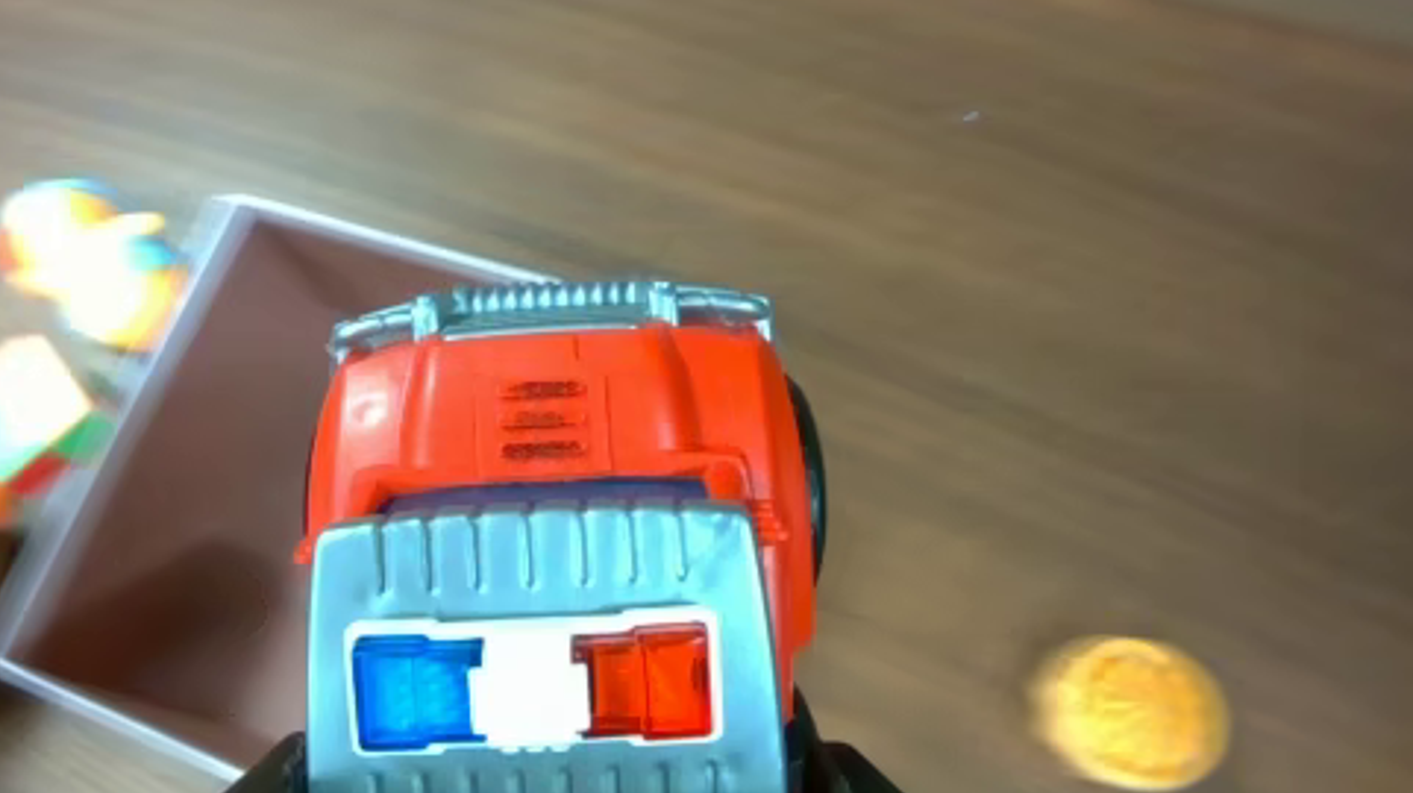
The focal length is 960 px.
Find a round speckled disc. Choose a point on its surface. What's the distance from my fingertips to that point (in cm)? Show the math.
Where the fingertips would meet: at (576, 781), depth ≈ 9.5 cm
Round speckled disc: at (1126, 697), depth ≈ 32.9 cm
Forward = object depth - fingertip depth = 32.9 - 9.5 = 23.4 cm
Right of the fingertips ≈ 19.0 cm
Down from the fingertips ≈ 5.8 cm
Total distance = √(forward² + right² + down²) = √(23.4² + 19.0² + 5.8²) = 30.7 cm
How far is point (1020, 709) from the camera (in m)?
0.35
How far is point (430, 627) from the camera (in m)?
0.08
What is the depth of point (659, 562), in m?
0.08
